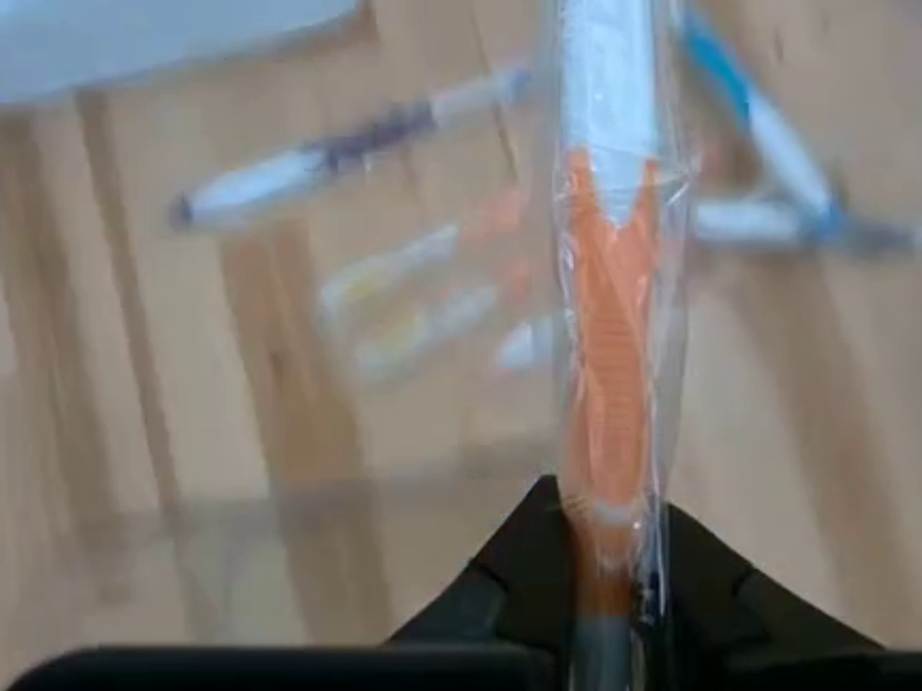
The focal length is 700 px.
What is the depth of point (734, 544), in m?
0.30
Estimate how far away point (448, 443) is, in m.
0.29
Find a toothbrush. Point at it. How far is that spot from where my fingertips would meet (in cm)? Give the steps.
Where the fingertips would meet: at (594, 505), depth ≈ 10.9 cm
Toothbrush: at (304, 167), depth ≈ 30.3 cm
Ahead = object depth − fingertip depth = 30.3 − 10.9 = 19.4 cm
Right of the fingertips ≈ -10.8 cm
Down from the fingertips ≈ -11.5 cm
Total distance = √(ahead² + right² + down²) = √(19.4² + (-10.8)² + (-11.5)²) = 25.0 cm
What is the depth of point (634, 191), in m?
0.10
